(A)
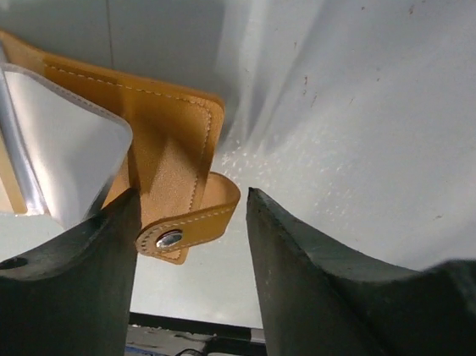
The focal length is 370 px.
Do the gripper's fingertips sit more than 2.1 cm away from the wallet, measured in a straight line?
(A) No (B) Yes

B

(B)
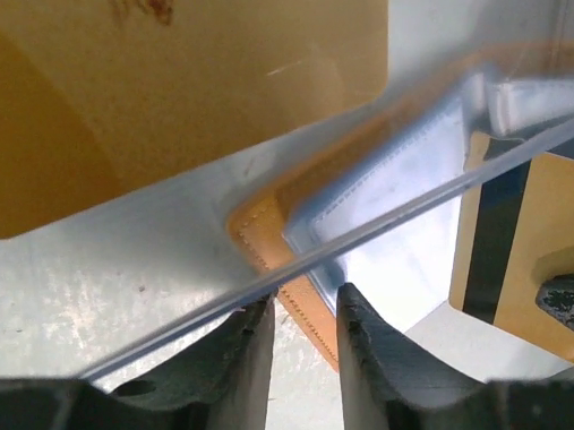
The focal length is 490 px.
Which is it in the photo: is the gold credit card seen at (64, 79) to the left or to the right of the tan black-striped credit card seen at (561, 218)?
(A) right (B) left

B

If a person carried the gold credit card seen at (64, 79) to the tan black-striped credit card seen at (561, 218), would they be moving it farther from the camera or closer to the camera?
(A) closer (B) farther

B

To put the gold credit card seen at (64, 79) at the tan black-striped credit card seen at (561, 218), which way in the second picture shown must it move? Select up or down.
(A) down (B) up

A

